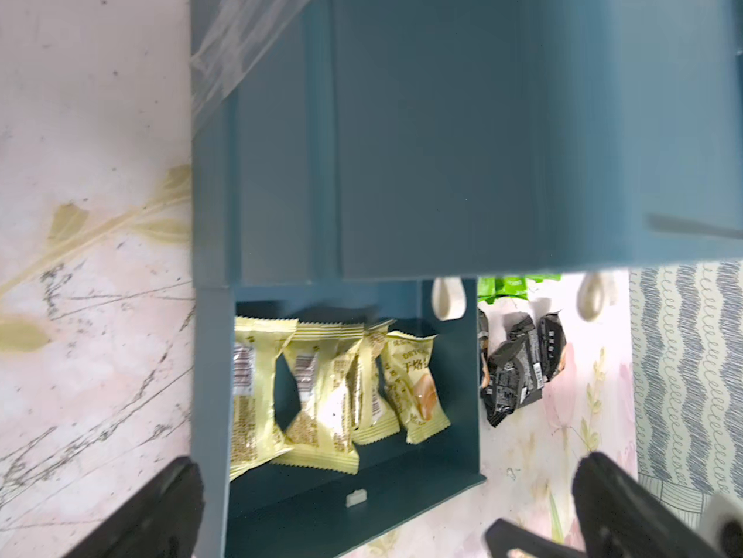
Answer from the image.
From where this photo was taken, how far away is the black packet located at x=551, y=335?
(a) 64.8 cm
(b) 44.6 cm
(c) 136.5 cm
(d) 94.0 cm

b

Q: lateral offset of the black packet located at x=551, y=335 from the end effector's fingertips.
(a) right 18.3 cm
(b) left 18.3 cm

a

